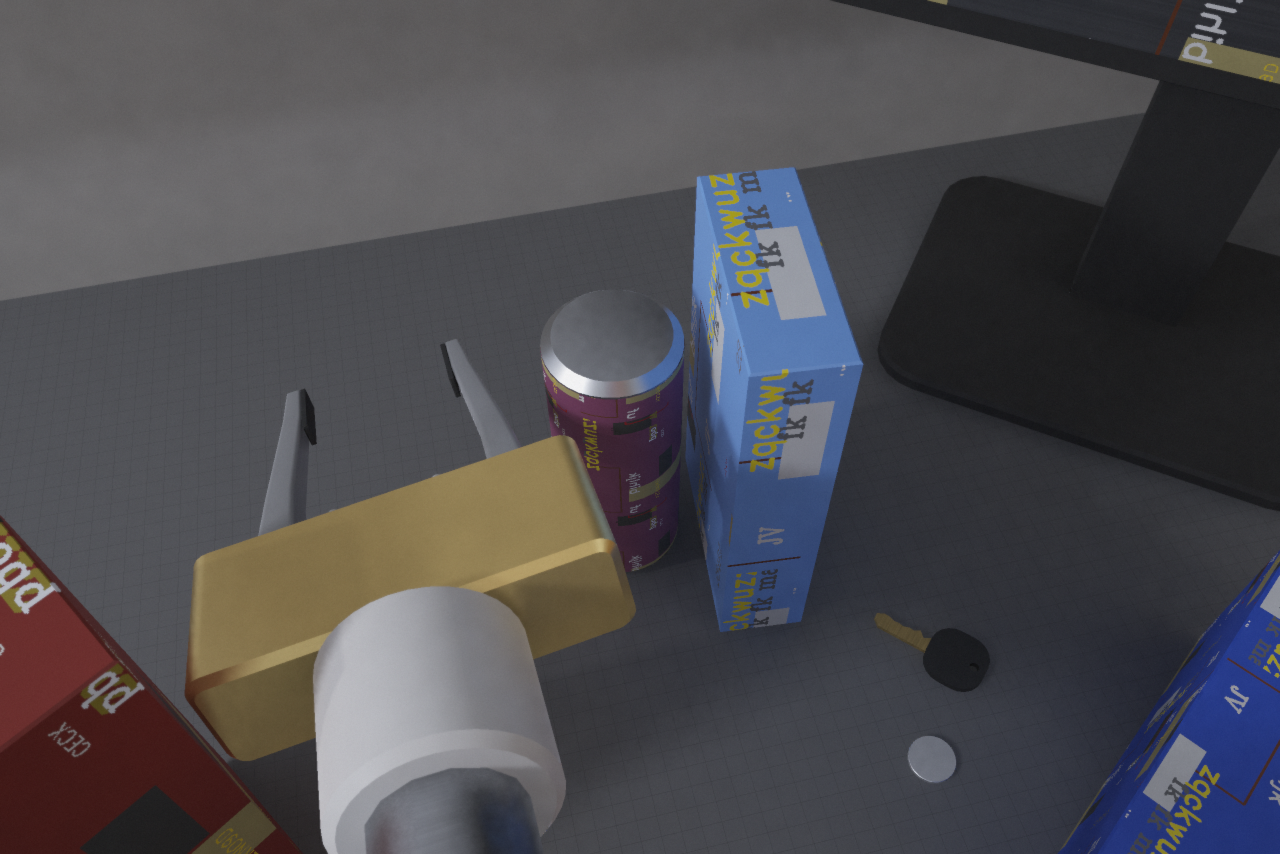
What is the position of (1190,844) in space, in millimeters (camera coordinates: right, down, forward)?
(161, 122, 313)

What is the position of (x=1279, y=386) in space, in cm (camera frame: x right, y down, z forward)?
(31.7, -2.0, 53.0)

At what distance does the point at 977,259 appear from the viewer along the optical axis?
0.586 meters

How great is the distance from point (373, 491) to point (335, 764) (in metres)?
0.268

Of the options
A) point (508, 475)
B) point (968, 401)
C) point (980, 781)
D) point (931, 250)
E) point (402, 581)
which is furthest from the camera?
point (931, 250)

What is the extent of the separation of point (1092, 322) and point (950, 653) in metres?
0.210

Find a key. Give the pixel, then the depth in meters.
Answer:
[944, 653], 0.454 meters

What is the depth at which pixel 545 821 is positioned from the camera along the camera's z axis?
0.890 feet

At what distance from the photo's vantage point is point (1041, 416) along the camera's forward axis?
1.707ft

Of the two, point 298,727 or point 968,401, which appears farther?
point 968,401

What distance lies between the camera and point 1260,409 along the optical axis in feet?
1.711

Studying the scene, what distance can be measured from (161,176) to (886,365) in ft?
1.458

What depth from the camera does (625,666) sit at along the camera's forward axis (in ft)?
1.492

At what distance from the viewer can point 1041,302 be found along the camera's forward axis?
56.6 cm

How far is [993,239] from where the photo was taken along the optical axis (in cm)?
59.5

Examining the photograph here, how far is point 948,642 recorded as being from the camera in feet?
1.498

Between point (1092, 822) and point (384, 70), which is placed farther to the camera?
point (384, 70)

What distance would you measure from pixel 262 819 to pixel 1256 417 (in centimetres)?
47.4

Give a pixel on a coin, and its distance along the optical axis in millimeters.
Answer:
[931, 759], 427 millimeters
